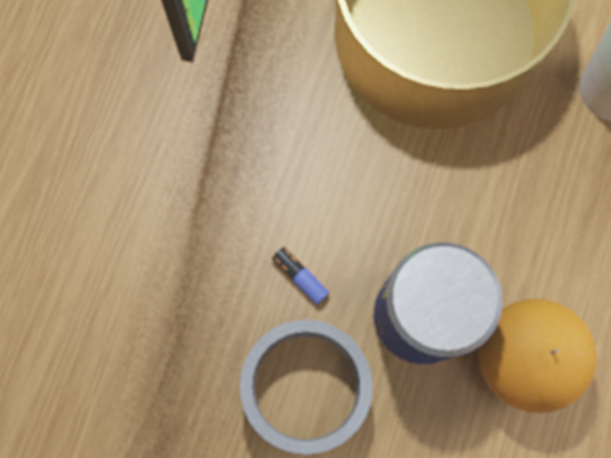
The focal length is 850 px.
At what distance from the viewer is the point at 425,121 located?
2.175 feet

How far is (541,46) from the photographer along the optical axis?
0.655 meters

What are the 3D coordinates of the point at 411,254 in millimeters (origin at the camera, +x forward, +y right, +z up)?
(548, 69, -16)

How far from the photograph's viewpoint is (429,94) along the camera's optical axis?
1.979ft

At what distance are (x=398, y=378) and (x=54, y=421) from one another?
26.0cm

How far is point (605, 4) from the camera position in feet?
2.304

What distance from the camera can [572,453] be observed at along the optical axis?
62.8cm

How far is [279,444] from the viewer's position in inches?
22.85

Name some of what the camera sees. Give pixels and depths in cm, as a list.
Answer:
- can [438,305]: 53.9 cm

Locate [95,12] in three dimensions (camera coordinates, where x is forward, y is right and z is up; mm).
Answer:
(697, -173, 179)

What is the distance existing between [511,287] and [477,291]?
122 millimetres

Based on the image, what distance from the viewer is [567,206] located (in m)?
0.667

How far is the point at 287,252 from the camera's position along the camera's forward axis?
644 mm
